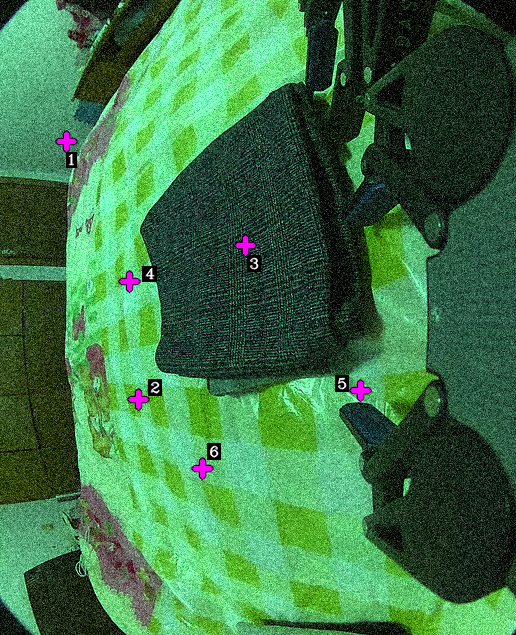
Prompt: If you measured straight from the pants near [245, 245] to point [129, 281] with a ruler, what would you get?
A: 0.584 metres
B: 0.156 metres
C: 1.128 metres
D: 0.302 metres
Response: D: 0.302 metres

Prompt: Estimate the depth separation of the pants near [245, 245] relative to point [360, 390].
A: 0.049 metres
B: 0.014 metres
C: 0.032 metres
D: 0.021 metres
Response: C: 0.032 metres

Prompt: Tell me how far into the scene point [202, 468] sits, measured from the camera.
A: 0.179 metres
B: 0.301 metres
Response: B: 0.301 metres

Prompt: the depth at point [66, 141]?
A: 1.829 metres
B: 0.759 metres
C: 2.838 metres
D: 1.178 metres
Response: A: 1.829 metres

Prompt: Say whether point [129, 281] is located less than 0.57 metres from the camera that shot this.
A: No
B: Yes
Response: B: Yes

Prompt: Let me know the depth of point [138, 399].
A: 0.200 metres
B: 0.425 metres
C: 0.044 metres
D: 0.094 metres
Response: B: 0.425 metres

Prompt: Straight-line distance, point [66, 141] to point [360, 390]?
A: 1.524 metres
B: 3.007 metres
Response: B: 3.007 metres

